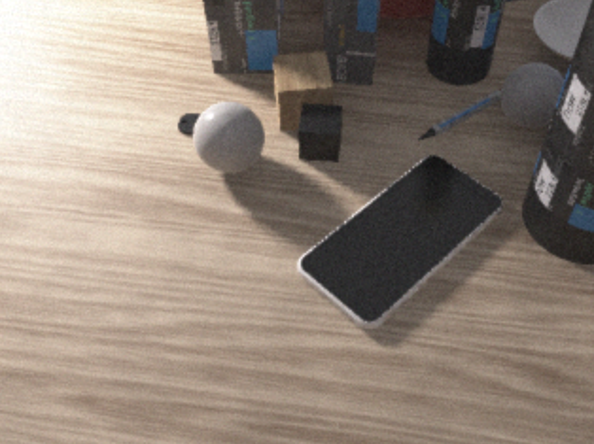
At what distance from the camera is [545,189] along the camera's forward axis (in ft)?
1.66

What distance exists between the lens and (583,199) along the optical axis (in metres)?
0.48

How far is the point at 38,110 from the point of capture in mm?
645

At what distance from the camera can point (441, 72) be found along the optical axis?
0.65 metres

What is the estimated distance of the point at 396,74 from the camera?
66.2 centimetres

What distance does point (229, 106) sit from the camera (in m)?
0.56

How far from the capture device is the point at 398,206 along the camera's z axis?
556 millimetres

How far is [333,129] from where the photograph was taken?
1.886ft

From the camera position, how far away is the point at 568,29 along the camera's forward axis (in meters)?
0.69
